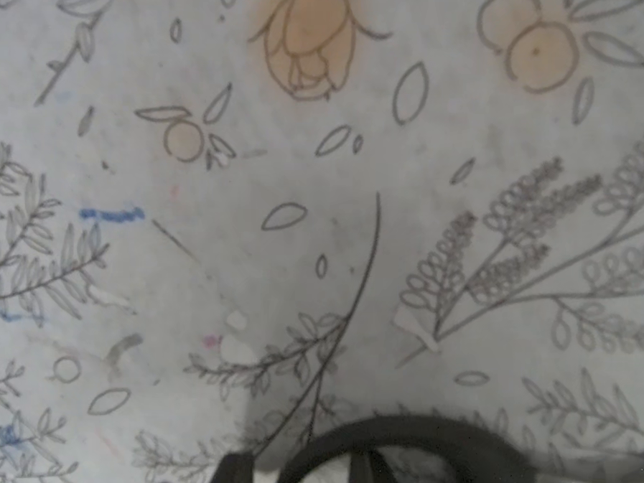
Question: Need depth of the point at column 271, row 420 from the camera. Roughly is fine.
Answer: The point at column 271, row 420 sits about 0.10 m away.

Question: Please tell me the depth of the point at column 158, row 18 as seen from the camera. Roughly is fine.
Answer: 0.08 m.

Question: How far is the point at column 271, row 420 to the point at column 426, row 146? Roughly is fine.
Answer: Best guess: 0.06 m.

